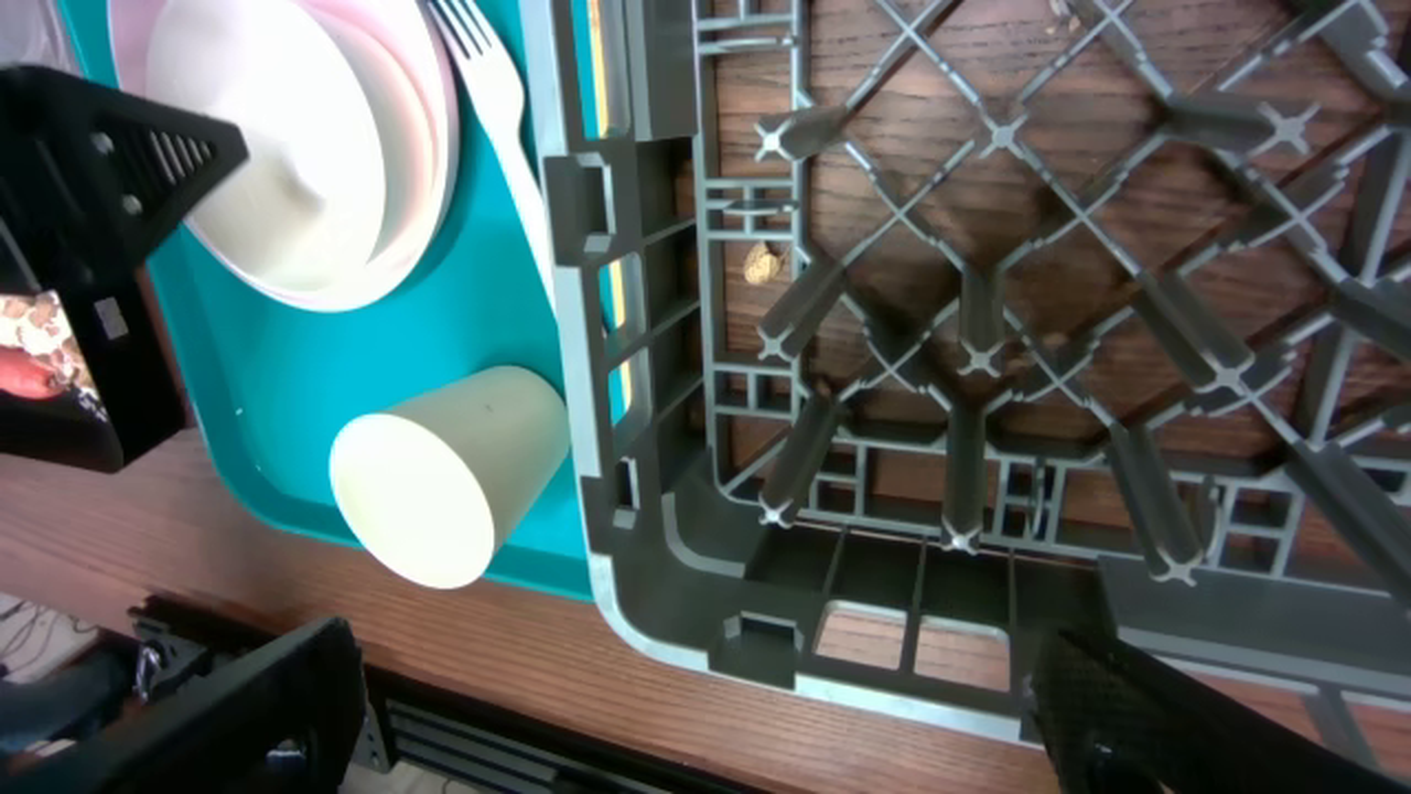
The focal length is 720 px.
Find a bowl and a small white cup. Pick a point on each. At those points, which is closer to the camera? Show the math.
Bowl: at (248, 65), depth ≈ 29.8 cm
Small white cup: at (444, 464), depth ≈ 26.4 cm
Depths: 26.4 < 29.8
Answer: small white cup
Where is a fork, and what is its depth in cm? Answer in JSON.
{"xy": [488, 69], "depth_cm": 28.0}
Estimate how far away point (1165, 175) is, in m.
0.224
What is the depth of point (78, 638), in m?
2.031
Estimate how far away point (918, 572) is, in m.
0.263
